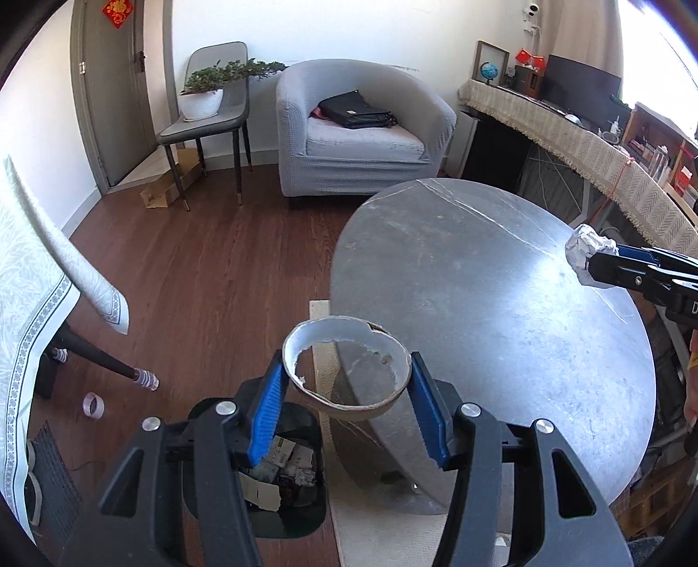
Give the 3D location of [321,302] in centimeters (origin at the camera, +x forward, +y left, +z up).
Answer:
(86.2, 8.2, -4.3)

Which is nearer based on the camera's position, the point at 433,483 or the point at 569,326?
the point at 433,483

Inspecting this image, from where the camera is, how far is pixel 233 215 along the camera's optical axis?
3.751 feet

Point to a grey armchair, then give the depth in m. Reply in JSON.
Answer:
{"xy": [361, 130], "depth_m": 0.985}

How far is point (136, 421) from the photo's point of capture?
20.64 inches

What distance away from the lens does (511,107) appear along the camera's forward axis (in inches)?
35.90

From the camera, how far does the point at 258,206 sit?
3.923 feet

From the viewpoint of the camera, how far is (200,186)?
4.377 feet

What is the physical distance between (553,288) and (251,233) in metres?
1.064

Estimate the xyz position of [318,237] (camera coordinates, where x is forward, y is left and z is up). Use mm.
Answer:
(1072, 114, 210)

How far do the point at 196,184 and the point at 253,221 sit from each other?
0.645 m

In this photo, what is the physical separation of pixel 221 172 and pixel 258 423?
1.752 metres

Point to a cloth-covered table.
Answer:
(39, 279)

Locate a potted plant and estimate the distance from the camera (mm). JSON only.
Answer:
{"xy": [204, 91], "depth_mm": 791}

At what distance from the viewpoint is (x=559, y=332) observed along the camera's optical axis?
205 mm

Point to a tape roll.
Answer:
(92, 404)

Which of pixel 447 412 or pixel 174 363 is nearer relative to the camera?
pixel 447 412

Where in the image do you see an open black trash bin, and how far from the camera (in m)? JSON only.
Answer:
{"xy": [271, 475], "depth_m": 0.495}

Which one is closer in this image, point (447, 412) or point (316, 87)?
point (447, 412)

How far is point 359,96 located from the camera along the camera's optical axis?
1.124 metres

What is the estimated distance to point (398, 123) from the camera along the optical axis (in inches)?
42.79

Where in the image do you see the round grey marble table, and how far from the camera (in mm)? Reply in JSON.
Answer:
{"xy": [501, 305], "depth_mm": 222}

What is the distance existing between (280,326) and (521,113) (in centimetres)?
139.7
